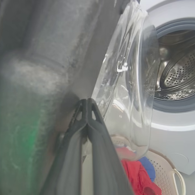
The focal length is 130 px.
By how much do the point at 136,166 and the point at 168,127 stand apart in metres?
0.213

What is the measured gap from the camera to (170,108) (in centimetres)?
54.6

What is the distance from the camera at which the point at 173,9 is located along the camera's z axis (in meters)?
0.392

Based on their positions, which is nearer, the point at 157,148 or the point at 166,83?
the point at 157,148

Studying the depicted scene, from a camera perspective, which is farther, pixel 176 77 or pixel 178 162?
pixel 176 77

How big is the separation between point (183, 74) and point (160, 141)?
0.458 m

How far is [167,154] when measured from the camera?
25.11 inches

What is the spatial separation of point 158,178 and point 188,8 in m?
0.638

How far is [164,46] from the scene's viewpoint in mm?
770

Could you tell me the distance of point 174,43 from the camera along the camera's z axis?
742 millimetres

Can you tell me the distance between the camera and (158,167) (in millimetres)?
586

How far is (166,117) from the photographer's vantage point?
1.852 feet

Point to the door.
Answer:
[28,68]

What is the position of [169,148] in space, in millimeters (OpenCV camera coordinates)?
(326, 233, 617)

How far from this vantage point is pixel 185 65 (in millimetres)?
783

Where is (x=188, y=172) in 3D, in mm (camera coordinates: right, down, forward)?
(449, 371, 662)

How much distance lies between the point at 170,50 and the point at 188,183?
710 millimetres
